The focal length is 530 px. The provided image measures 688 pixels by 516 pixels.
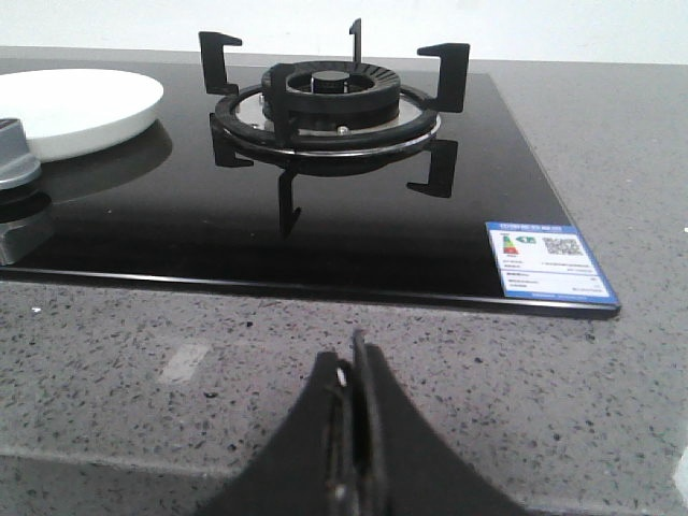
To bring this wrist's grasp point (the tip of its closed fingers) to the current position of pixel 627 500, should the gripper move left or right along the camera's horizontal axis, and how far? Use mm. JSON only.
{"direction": "right", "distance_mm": 80}

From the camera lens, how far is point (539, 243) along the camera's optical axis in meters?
0.26

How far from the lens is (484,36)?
647 millimetres

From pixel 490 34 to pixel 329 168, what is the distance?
409 millimetres

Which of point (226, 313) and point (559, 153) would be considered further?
point (559, 153)

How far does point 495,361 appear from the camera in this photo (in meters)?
0.20

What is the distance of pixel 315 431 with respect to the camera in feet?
0.26

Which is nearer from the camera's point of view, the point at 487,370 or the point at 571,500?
the point at 571,500

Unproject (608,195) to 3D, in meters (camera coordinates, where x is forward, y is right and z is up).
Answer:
(0.329, 0.166, 0.031)

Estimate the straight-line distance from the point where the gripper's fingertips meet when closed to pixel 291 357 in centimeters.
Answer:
9.1

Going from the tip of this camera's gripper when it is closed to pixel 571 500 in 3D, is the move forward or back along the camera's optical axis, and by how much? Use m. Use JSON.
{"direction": "forward", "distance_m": 0.038}

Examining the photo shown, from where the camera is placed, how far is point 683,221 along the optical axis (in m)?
0.30

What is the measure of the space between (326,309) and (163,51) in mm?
588

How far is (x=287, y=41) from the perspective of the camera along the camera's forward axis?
67.4 cm

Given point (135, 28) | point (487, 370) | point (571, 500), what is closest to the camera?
point (571, 500)

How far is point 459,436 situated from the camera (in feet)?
0.57

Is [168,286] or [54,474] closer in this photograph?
[54,474]

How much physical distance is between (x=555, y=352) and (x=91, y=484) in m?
0.17

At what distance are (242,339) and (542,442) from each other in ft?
0.38

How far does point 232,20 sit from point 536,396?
0.62m

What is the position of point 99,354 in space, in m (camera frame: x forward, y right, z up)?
(0.205, -0.093, -0.042)

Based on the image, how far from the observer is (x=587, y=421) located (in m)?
0.18

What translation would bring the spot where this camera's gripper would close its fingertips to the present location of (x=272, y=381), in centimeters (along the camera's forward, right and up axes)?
(7.6, -2.8, -1.7)

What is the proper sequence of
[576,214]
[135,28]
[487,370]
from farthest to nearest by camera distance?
[135,28] → [576,214] → [487,370]

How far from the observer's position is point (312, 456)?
0.242ft

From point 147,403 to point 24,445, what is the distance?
38 millimetres

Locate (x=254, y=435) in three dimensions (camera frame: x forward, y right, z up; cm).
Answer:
(17.3, -2.8, -6.2)
